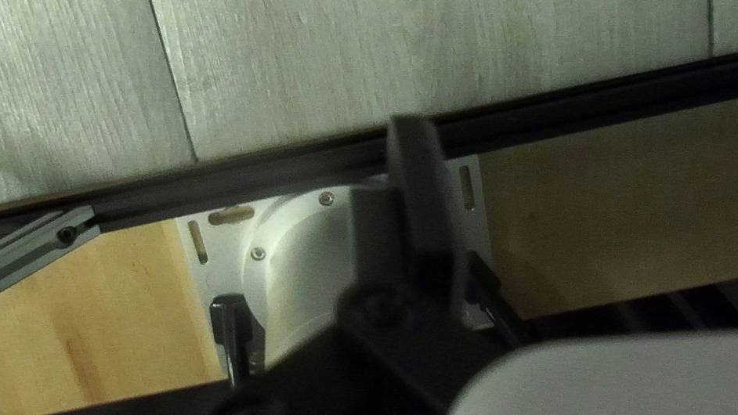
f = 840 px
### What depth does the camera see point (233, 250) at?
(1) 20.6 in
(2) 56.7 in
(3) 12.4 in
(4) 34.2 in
1

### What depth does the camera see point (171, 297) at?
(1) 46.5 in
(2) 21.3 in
2

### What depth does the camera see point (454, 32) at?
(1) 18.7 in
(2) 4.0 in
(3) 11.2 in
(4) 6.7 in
1

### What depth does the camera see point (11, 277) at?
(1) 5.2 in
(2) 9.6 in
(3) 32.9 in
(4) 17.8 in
4

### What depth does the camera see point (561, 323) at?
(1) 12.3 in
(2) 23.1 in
2

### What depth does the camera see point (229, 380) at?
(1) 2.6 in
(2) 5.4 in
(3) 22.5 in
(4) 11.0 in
3

